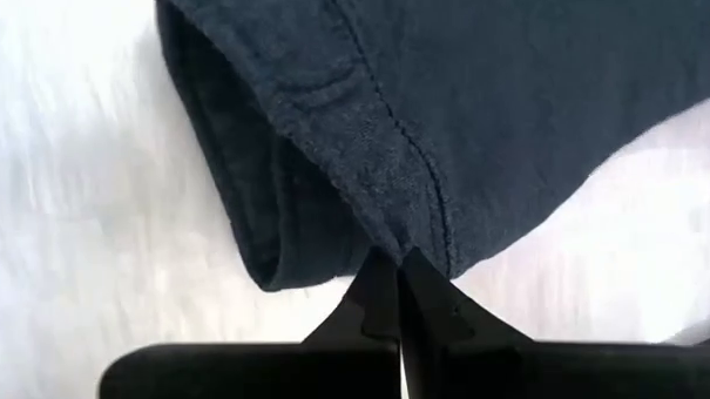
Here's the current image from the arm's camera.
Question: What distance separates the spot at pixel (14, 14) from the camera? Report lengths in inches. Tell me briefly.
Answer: Somewhere near 4.8 inches.

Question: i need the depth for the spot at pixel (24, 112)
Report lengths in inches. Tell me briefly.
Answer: Roughly 5.0 inches from the viewpoint.

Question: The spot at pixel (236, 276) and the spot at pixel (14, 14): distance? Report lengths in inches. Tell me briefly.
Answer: Roughly 4.6 inches in a straight line.

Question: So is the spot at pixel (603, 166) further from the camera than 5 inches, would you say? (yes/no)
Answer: yes

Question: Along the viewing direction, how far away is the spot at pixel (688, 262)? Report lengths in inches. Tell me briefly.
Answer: About 11.1 inches from the camera.

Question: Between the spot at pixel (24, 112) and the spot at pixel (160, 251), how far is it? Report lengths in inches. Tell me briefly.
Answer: Approximately 2.5 inches.

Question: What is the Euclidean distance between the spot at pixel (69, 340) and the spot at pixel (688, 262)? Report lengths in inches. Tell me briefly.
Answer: roughly 15.2 inches

